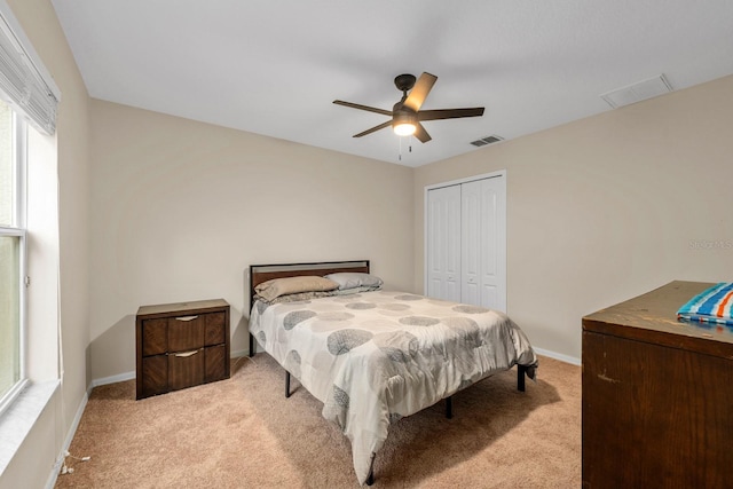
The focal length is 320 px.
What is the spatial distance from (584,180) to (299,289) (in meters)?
3.15

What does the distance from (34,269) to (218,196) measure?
183 cm

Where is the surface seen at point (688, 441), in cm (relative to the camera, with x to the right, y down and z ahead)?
(69, 42, 68)

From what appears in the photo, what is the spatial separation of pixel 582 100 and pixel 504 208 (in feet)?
4.63

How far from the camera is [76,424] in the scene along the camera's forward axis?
2.15m

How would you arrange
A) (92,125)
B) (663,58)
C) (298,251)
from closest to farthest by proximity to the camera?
1. (663,58)
2. (92,125)
3. (298,251)

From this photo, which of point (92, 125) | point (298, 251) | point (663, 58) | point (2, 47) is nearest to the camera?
point (2, 47)

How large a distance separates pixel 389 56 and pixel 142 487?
291 cm

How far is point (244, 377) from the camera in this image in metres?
2.98

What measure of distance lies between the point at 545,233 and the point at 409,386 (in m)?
2.65

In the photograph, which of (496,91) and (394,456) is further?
(496,91)

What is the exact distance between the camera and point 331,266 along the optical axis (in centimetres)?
417

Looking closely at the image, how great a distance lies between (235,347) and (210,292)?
0.69 m

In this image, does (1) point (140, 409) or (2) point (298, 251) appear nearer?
(1) point (140, 409)

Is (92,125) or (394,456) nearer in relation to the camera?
(394,456)

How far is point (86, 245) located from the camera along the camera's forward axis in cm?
261

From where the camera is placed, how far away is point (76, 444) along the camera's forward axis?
6.44ft

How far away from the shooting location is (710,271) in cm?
250

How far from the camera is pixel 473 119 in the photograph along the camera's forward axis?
10.5ft

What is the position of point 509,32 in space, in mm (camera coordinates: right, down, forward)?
(873, -1298, 1932)

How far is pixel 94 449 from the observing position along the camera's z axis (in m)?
1.93

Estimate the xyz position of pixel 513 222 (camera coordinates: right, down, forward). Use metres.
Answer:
(1.79, -0.26, 3.84)

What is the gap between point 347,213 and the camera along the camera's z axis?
4391mm
